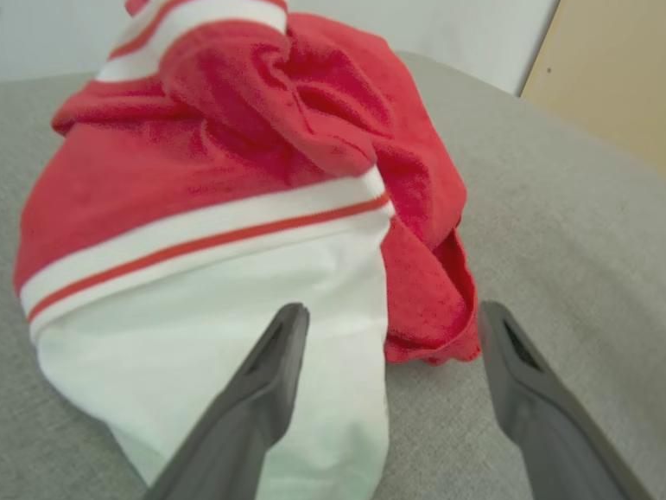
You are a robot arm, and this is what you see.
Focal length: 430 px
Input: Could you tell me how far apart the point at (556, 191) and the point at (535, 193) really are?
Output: About 2.5 centimetres.
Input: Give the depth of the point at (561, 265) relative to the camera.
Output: 22.7 centimetres, roughly.
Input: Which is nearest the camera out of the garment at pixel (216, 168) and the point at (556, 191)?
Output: The garment at pixel (216, 168).
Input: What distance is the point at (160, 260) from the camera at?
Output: 11.5 centimetres.
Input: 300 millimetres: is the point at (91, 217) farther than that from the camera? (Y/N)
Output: N
